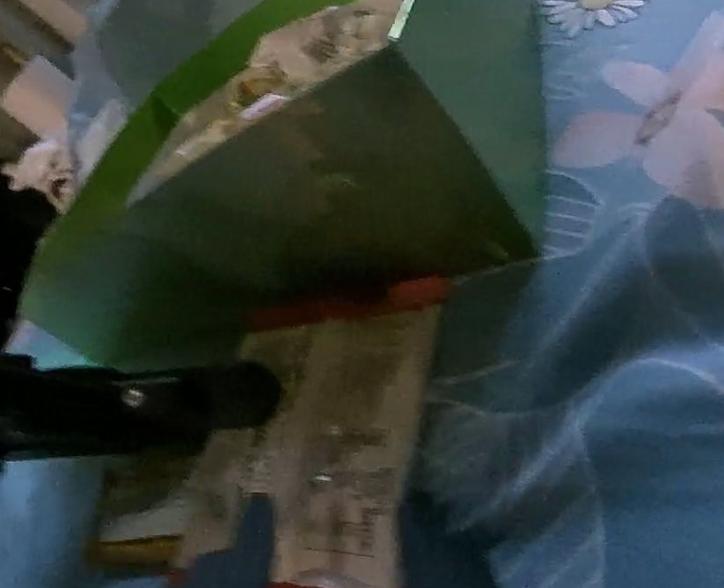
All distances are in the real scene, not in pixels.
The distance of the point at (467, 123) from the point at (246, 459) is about 11 centimeters.
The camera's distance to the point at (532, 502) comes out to 10 centimeters.
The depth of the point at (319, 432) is 14 centimeters.
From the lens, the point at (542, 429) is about 11 centimeters away.
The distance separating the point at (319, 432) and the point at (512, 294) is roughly 6 centimeters.
